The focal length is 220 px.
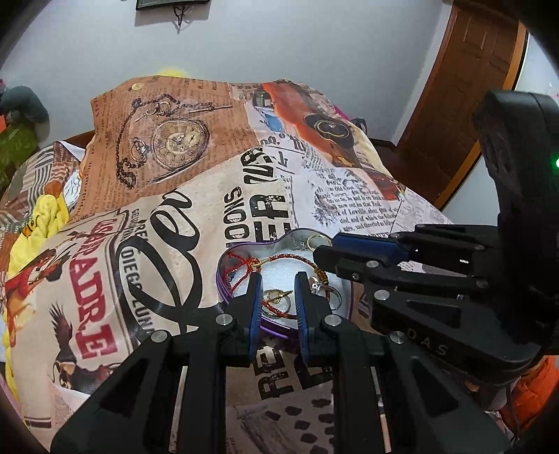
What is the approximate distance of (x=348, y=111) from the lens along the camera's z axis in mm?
1541

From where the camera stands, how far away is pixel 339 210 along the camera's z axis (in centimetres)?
24.8

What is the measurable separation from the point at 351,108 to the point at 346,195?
1.634 m

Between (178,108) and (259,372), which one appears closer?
(259,372)

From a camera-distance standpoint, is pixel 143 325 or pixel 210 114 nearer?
pixel 143 325

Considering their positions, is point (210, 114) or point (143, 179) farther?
point (210, 114)

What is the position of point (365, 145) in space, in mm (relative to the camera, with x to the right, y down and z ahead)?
(264, -248, 598)

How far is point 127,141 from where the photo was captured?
33.2cm

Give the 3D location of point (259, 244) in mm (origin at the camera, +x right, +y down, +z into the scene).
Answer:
(-16, 16, 168)

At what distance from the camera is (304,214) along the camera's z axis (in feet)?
0.784

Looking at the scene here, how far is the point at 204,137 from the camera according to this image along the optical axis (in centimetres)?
40.0

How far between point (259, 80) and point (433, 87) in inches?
61.68

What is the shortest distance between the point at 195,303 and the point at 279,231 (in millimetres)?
107

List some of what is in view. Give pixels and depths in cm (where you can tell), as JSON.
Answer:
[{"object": "gold ring", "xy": [276, 297]}, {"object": "purple heart tin", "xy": [279, 269], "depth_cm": 16.3}]

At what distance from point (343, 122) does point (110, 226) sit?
652 millimetres

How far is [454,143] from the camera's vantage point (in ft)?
4.185

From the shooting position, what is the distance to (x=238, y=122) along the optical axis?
409 mm

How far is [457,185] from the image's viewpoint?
2.889ft
